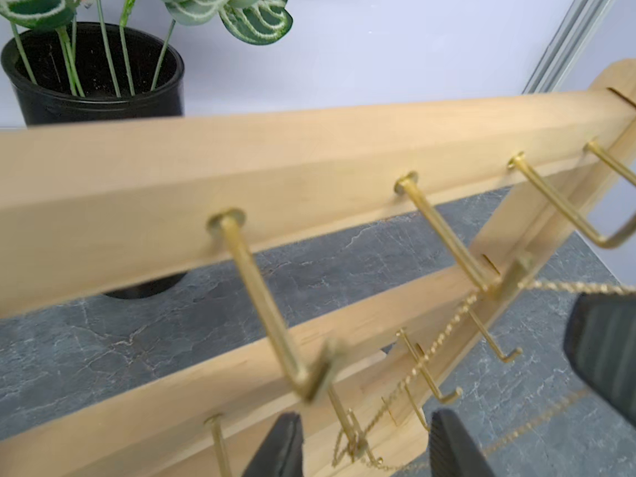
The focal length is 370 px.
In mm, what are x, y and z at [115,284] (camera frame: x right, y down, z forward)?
(-33, 7, 67)

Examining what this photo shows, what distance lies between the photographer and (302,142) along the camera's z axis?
0.07 m

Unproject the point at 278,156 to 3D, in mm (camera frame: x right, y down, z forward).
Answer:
(-6, -14, 66)

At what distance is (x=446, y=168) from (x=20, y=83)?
232mm

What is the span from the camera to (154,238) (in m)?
0.06

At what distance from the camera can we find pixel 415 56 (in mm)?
534

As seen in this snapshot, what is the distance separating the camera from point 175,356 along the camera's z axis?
0.32 meters

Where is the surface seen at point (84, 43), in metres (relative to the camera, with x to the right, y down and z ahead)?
(-0.149, -0.119, 0.255)

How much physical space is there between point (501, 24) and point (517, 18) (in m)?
0.03

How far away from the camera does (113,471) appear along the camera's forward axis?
0.426ft

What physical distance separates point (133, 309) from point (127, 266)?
30.5 centimetres

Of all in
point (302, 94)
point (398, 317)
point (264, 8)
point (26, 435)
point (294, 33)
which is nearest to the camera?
point (26, 435)

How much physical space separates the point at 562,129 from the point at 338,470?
26.4 centimetres

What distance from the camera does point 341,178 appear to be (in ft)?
0.24

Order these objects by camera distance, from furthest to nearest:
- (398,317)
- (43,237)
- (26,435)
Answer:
(398,317) → (26,435) → (43,237)

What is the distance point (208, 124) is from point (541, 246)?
0.15 metres

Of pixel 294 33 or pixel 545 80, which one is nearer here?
pixel 294 33

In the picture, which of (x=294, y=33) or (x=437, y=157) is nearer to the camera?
(x=437, y=157)

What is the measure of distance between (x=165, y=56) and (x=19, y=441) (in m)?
0.22

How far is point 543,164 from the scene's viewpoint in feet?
0.36

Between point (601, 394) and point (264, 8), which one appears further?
point (264, 8)

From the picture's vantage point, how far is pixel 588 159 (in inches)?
4.87

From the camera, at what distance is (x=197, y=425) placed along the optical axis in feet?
0.45
